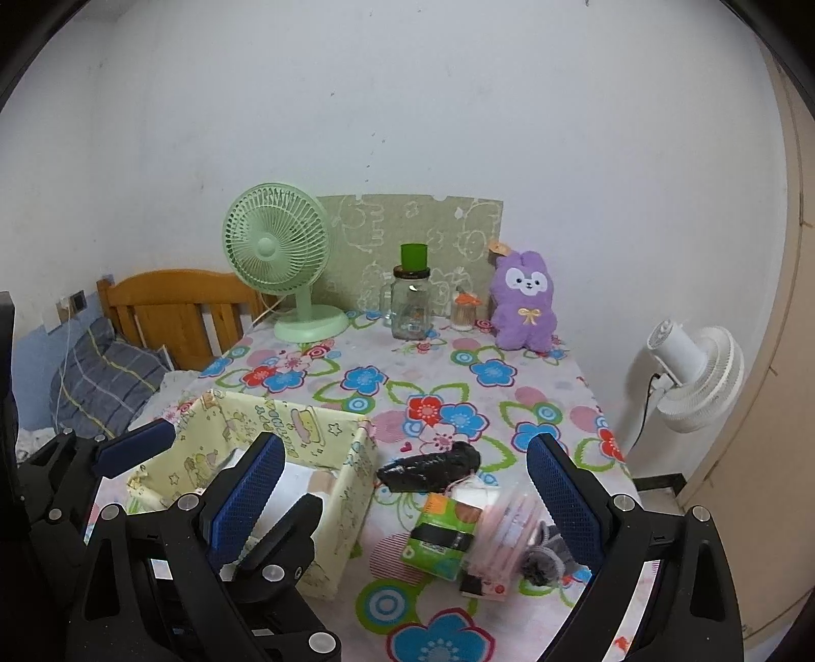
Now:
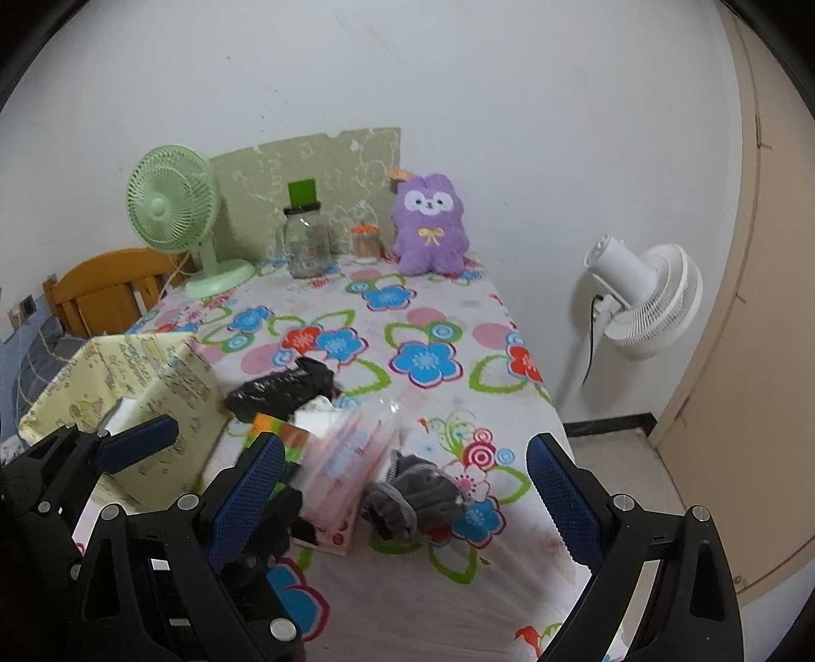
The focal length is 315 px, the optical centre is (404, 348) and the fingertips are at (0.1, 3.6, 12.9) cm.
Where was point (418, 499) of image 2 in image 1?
[565, 556]
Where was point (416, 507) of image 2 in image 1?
[564, 563]
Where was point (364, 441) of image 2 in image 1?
[526, 517]
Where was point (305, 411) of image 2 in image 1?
[462, 488]
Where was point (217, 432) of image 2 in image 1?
[369, 501]
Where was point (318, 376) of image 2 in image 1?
[472, 459]
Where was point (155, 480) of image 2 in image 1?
[341, 557]
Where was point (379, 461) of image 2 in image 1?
[532, 530]
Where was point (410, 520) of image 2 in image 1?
[561, 572]
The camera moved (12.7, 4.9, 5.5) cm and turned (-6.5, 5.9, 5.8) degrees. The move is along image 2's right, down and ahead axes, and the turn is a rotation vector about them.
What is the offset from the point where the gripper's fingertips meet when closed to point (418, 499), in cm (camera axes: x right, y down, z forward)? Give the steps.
Match in image 1: (565, 556)
Lens distortion: too large to triangulate
Depth by eye ≈ 18.2 cm
Right of the camera ≈ 0.9 cm
Down from the camera ≈ 9.5 cm
From the fingertips = (right, down, depth) - fingertips = (0.9, 9.5, 18.2) - (0.1, 3.6, 12.9) = (0.8, 5.9, 5.3) cm
Between the fingers? no
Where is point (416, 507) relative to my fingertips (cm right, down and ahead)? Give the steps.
Match in image 1: (564, 563)
Lens distortion: too large to triangulate
Depth by eye ≈ 17.8 cm
Right of the camera ≈ 0.7 cm
Down from the camera ≈ 9.9 cm
From the fingertips = (right, down, depth) - fingertips = (0.7, 9.9, 17.8) - (0.1, 3.6, 12.9) = (0.6, 6.3, 4.9) cm
Between the fingers? no
